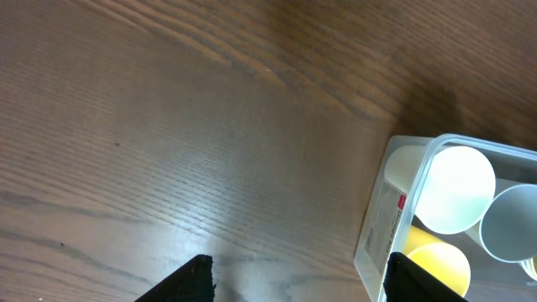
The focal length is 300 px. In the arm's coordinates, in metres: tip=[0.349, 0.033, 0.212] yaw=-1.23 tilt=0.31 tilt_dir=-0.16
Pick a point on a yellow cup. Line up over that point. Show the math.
Yellow cup: at (437, 256)
Spot straight below the gripper: (259, 157)
Error right in the image ≈ 0.159 m
Error up in the image ≈ -0.081 m
Image right, in the arm's axes = (cos(yaw), sin(yaw)) = (cos(-1.23), sin(-1.23)) = (0.334, -0.942)
Image up, in the arm's axes = (-sin(yaw), cos(yaw)) = (0.942, 0.334)
Move = error right × image right + error up × image up = 0.159 × (0.334, -0.942) + (-0.081) × (0.942, 0.334) = (-0.023, -0.177) m
Goal = tip + move = (0.349, 0.033) + (-0.023, -0.177) = (0.326, -0.144) m
Length of the move = √((-0.023)² + (-0.177)²) = 0.178 m
Lined up before moving (within 0.02 m)? 0.178 ≥ 0.02, so no
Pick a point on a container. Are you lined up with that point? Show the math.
Container: at (507, 295)
Spot straight below the gripper: (259, 157)
Error right in the image ≈ 0.334 m
Error up in the image ≈ -0.194 m
Image right, in the arm's axes = (cos(yaw), sin(yaw)) = (cos(-1.23), sin(-1.23)) = (0.334, -0.942)
Image up, in the arm's axes = (-sin(yaw), cos(yaw)) = (0.942, 0.334)
Move = error right × image right + error up × image up = 0.334 × (0.334, -0.942) + (-0.194) × (0.942, 0.334) = (-0.071, -0.379) m
Goal = tip + move = (0.349, 0.033) + (-0.071, -0.379) = (0.278, -0.346) m
Length of the move = √((-0.071)² + (-0.379)²) = 0.386 m
Lined up (within 0.02 m)? 0.386 ≥ 0.02, so no
